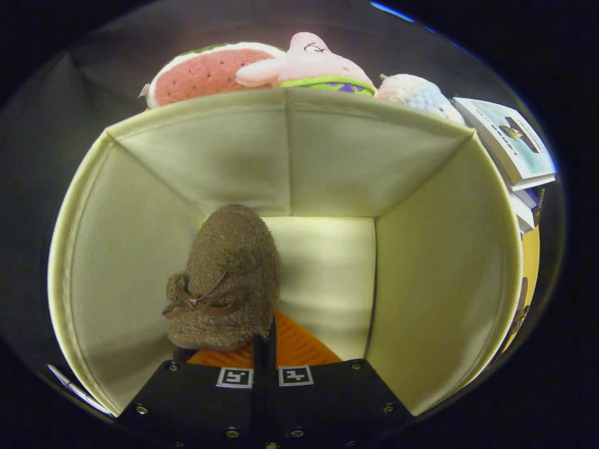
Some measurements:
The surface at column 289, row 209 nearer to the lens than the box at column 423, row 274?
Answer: nope
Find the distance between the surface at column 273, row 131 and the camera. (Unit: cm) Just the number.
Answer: 8.6
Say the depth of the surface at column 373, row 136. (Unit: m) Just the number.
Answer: 0.085
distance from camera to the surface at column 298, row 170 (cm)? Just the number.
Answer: 12.3
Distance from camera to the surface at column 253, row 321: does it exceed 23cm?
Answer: nope
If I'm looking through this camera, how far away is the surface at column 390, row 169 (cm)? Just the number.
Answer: 11.4
